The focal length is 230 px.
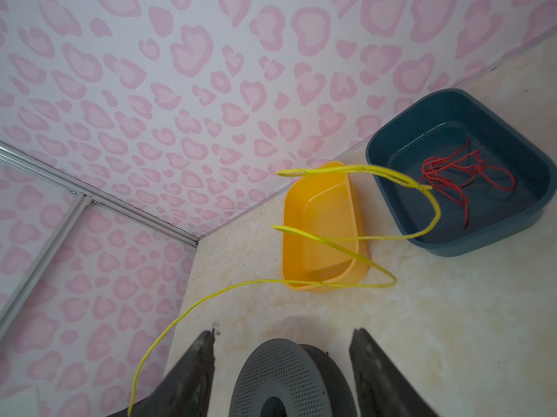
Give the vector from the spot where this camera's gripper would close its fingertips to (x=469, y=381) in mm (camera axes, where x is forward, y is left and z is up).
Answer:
(165, -216, -132)

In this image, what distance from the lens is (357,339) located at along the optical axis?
0.284 feet

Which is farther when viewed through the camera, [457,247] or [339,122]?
[339,122]

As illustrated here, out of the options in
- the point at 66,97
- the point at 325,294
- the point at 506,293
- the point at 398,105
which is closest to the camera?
the point at 506,293

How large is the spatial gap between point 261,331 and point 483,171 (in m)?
0.481

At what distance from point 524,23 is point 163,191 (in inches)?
35.74

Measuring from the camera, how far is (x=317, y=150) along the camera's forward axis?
60.5cm

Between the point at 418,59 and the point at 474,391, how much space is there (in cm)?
48.6

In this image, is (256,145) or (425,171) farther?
(256,145)

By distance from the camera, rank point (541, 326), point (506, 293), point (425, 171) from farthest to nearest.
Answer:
1. point (425, 171)
2. point (506, 293)
3. point (541, 326)

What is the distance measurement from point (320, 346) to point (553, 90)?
0.499 meters

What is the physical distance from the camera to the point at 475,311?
0.925 feet

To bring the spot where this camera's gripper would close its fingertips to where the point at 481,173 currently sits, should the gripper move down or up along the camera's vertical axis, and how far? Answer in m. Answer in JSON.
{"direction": "up", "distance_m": 0.096}

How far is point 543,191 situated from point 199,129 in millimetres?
617

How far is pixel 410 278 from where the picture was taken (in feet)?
1.140

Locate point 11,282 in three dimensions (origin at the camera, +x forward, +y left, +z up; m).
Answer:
(0.601, 0.680, -0.176)

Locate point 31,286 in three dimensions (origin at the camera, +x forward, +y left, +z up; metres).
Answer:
(0.597, 0.624, -0.185)

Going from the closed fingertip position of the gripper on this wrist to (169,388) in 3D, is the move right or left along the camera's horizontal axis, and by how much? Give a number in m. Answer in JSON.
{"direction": "left", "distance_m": 0.030}

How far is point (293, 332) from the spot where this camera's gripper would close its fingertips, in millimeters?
395

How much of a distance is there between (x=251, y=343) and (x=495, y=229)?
46.7 cm

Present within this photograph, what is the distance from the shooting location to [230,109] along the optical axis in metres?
0.540

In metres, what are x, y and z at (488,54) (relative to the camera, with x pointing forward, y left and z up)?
(0.418, -0.379, 0.261)

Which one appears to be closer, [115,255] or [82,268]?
[82,268]

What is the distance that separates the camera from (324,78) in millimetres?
472

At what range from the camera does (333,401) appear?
0.971ft

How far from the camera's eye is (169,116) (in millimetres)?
568

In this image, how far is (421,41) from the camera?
1.345ft
